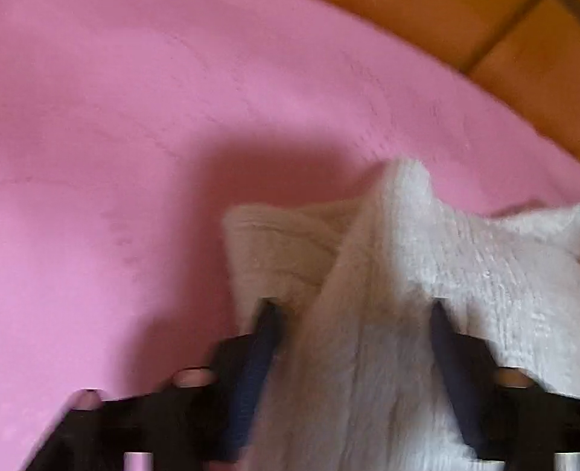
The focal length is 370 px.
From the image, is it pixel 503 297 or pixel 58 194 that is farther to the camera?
pixel 503 297

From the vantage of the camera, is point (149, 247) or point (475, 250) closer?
point (149, 247)

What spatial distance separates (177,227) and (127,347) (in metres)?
0.055

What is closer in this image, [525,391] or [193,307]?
[525,391]

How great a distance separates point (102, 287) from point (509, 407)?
138mm

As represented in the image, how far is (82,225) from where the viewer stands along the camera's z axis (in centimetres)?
13.9

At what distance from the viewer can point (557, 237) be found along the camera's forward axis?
0.738 feet

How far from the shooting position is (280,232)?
6.27 inches

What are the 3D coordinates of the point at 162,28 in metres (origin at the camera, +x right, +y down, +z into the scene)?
(-0.091, -0.135, 0.211)

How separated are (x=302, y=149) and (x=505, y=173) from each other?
0.201 m

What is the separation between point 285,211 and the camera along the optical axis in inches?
6.50

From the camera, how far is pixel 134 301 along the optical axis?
134 mm

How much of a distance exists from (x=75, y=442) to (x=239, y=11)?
0.291 meters

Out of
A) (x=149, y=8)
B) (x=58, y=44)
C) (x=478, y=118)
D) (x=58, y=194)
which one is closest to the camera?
(x=58, y=194)

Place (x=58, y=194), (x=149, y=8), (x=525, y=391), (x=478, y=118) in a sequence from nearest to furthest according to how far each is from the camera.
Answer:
(x=525, y=391) → (x=58, y=194) → (x=149, y=8) → (x=478, y=118)

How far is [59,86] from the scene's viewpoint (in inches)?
6.39

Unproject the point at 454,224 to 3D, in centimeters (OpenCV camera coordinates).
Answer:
(9.1, -0.6, 19.4)

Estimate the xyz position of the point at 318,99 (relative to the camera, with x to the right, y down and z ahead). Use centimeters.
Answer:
(1.7, -9.0, 23.5)

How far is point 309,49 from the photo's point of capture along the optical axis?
261 mm

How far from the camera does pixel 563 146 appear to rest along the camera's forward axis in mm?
425

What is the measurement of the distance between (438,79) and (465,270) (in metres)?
0.235

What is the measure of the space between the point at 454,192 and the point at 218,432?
0.231 metres

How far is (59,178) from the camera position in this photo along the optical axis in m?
0.143
